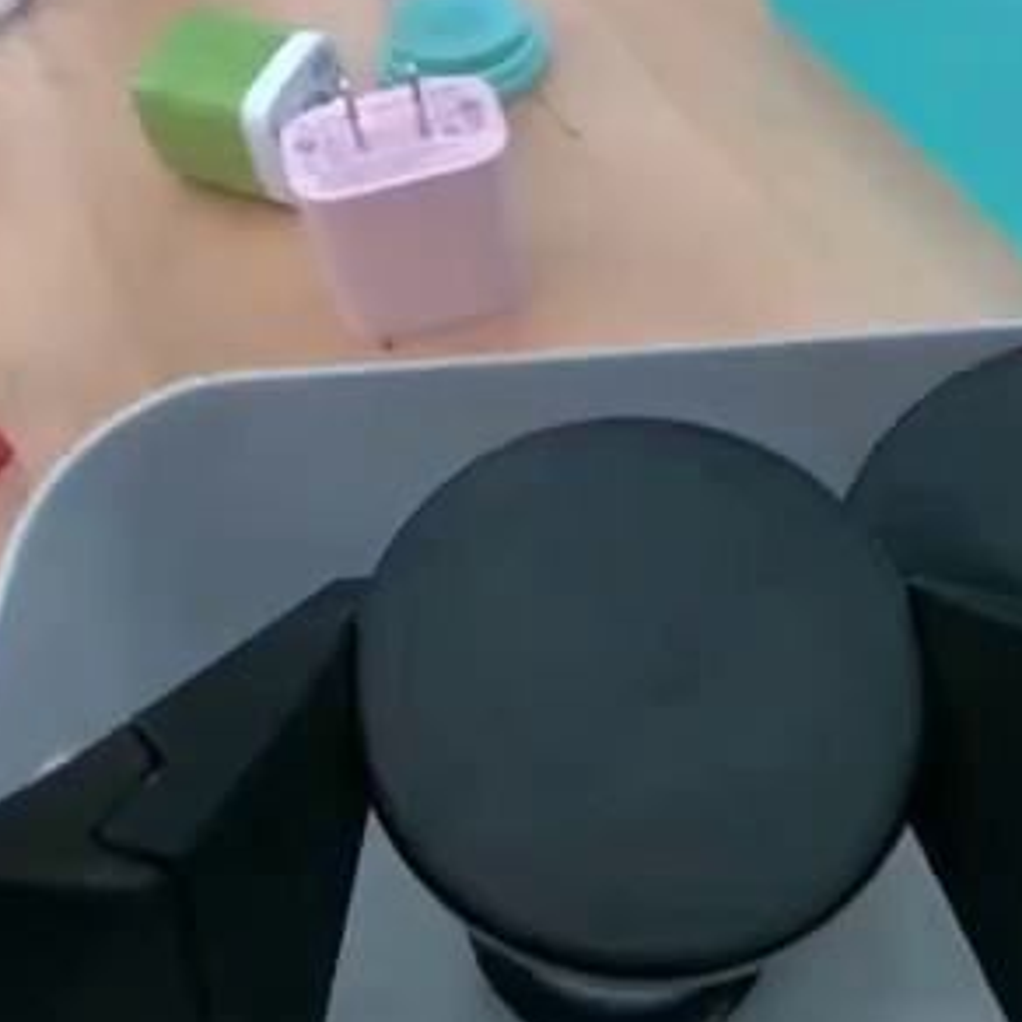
From the image, the width of the black round cap is estimated at 4.2 cm.
In camera coordinates, the black round cap has a depth of 8.5 cm.
